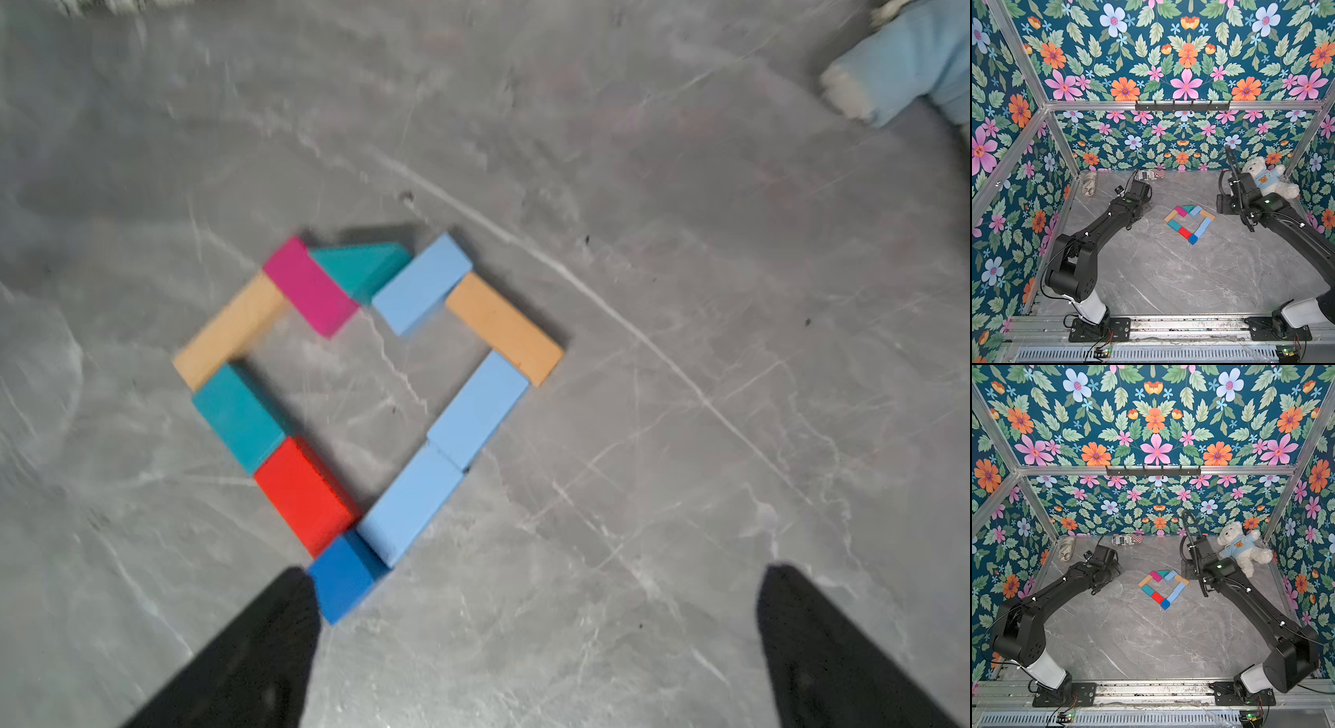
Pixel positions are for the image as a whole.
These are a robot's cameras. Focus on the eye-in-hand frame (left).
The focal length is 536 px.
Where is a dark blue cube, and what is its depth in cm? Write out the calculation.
Position in the image: (345, 575)
Opposite edges: (322, 554), (362, 598)
Size in the image = sqrt((362 - 322)^2 + (598 - 554)^2) = 59 px
True size: about 3.1 cm
Distance = focal length * true size / size in the image = 536 * 3.1 / 59 = 28.2 cm
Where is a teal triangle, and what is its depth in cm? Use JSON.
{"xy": [360, 264], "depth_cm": 32.3}
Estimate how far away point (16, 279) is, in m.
0.36
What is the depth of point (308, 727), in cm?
28.8
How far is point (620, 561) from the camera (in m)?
0.29
